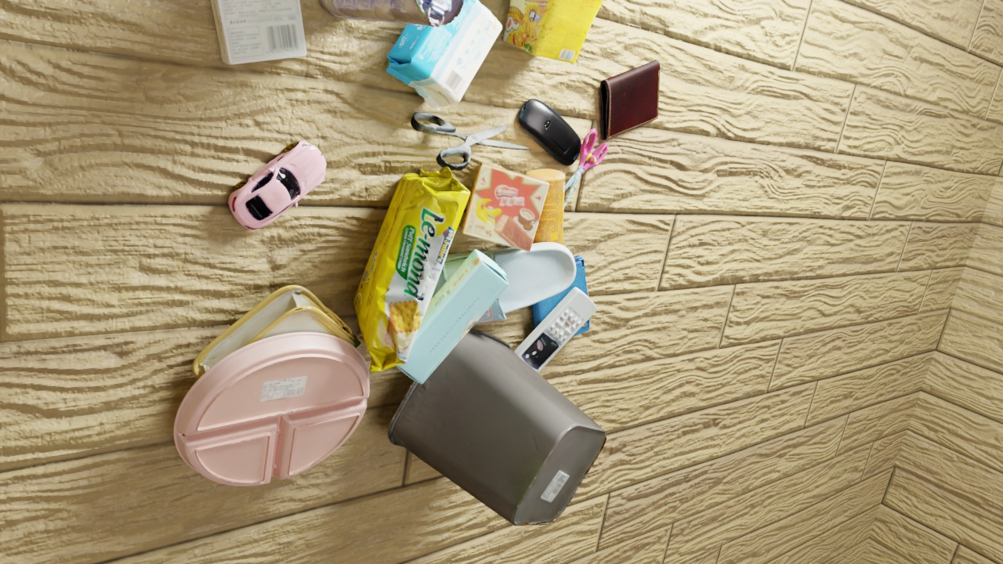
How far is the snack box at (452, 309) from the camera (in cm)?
91.2
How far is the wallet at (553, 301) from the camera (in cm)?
114.3
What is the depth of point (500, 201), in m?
0.92
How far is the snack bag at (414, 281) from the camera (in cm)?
87.1
